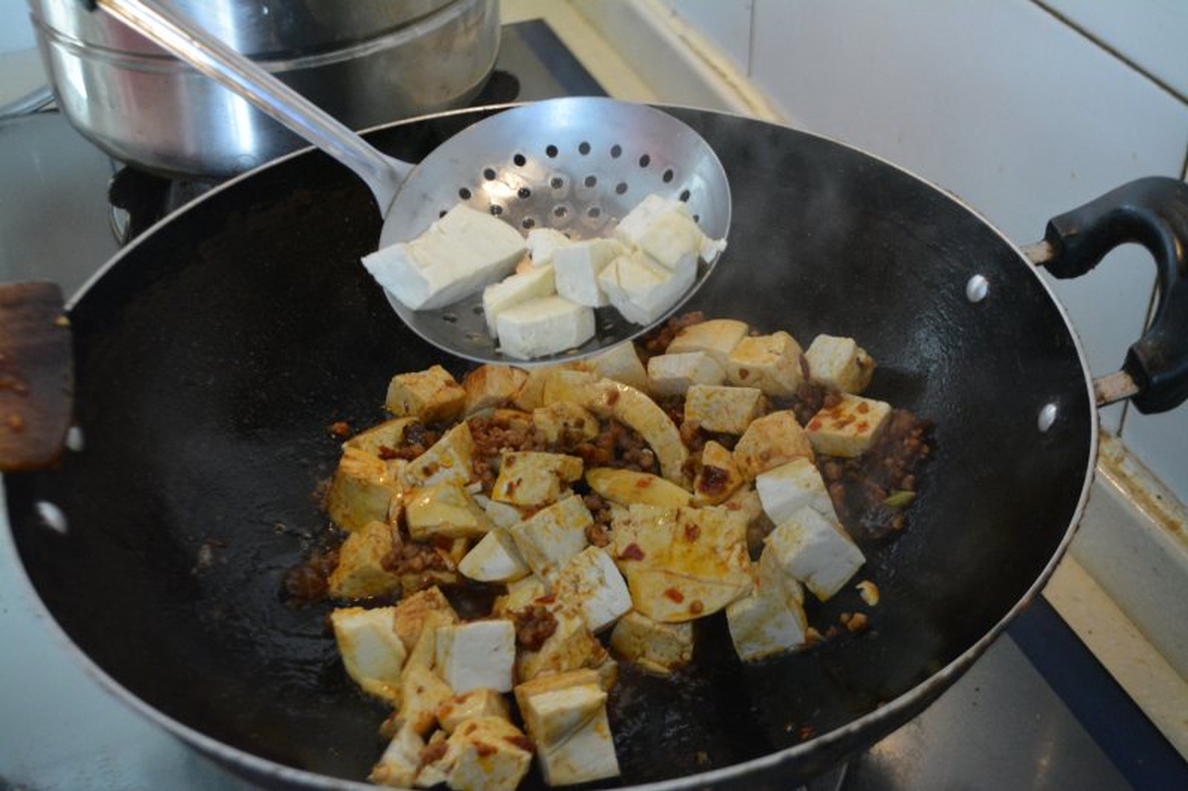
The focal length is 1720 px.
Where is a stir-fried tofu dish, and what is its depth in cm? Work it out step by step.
Location: (599, 533)
Edges: (340, 653), (888, 404)
Apparent size = sqrt((888 - 340)^2 + (653 - 404)^2) = 602 px
Physical size ≈ 18.8 cm
Distance from the camera = focal length * physical size / apparent size = 1720 * 18.8 / 602 = 53.7 cm
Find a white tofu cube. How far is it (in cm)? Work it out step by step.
Location: (447, 258)
Edges: (376, 281), (521, 236)
Apparent size = sqrt((521 - 376)^2 + (281 - 236)^2) = 152 px
Physical size ≈ 4.7 cm
Distance from the camera = focal length * physical size / apparent size = 1720 * 4.7 / 152 = 53.2 cm
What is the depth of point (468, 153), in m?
0.570
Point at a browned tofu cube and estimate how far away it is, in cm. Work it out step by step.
Location: (533, 477)
Edges: (492, 488), (581, 466)
Apparent size = sqrt((581 - 492)^2 + (488 - 466)^2) = 92 px
Physical size ≈ 2.9 cm
Distance from the camera = focal length * physical size / apparent size = 1720 * 2.9 / 92 = 54.2 cm
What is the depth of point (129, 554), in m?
0.507
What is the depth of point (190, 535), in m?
0.533
